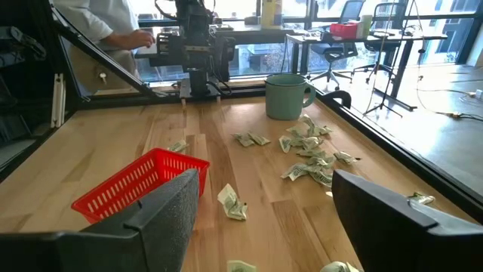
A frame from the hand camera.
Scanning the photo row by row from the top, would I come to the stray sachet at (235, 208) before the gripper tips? No.
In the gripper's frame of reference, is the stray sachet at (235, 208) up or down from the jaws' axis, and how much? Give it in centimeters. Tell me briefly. Go 17.8 centimeters down.
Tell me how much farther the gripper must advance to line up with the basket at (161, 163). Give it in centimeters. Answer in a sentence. Only counting the approach direction, the basket at (161, 163) is forward of the fingertip plane by 27.9 centimeters.
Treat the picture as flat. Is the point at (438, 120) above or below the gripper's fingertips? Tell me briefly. The point at (438, 120) appears above the gripper's fingertips in the picture.
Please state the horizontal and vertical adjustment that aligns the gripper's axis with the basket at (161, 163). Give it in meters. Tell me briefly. It's 0.152 meters left and 0.133 meters down.
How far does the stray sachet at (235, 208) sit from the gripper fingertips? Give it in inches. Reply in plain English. Straight-line range from the fingertips to the stray sachet at (235, 208): 11.1 inches.
